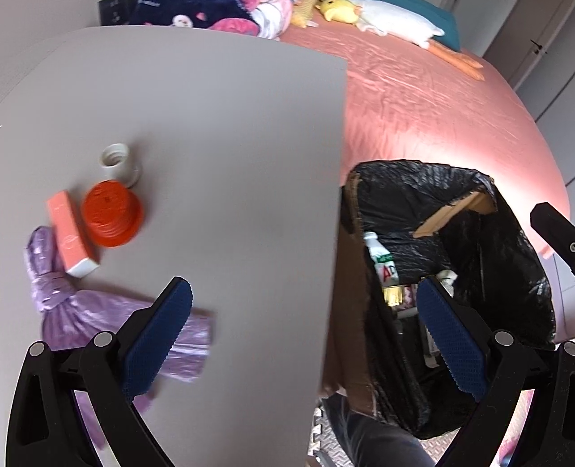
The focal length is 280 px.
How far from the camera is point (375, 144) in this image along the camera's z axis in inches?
31.69

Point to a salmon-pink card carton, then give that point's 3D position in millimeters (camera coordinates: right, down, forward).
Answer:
[70,233], at (-151, 4, 148)

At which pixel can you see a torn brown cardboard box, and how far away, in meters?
[352,282], 0.360 meters

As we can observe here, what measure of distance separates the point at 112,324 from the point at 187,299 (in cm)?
8.0

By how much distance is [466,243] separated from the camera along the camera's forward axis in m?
0.512

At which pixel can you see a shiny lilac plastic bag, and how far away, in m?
[81, 309], 0.132 m

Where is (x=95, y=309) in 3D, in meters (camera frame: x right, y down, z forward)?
(-0.120, 0.050, 0.137)

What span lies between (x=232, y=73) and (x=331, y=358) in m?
0.449

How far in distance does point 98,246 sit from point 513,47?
135.32 inches

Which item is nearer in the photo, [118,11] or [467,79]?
[118,11]

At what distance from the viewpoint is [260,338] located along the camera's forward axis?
16.7 centimetres

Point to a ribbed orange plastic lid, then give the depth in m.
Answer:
(111, 213), 0.149 m

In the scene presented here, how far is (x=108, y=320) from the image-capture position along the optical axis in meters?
0.139

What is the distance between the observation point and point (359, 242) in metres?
0.330

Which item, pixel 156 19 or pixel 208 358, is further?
pixel 156 19

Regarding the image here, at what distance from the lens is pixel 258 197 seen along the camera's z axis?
0.213 metres

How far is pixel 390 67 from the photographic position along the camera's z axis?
3.131 feet

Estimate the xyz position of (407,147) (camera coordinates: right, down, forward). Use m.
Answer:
(0.387, -0.273, 0.800)

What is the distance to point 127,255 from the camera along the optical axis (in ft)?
0.562

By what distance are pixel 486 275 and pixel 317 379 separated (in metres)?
0.486

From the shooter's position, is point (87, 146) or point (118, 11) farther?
point (118, 11)
